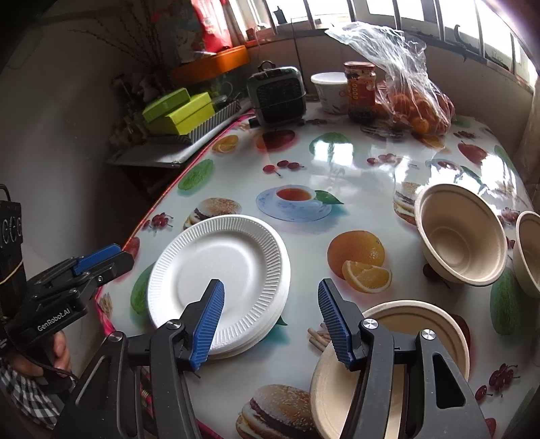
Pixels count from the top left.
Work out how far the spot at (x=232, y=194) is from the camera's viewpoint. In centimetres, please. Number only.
32.6
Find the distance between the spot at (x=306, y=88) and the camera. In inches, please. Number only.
23.8
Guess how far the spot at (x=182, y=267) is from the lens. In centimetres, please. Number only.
24.6
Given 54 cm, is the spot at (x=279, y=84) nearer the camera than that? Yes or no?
yes
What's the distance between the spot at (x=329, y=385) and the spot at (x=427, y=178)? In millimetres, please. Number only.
304
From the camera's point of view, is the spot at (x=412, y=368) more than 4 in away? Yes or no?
no
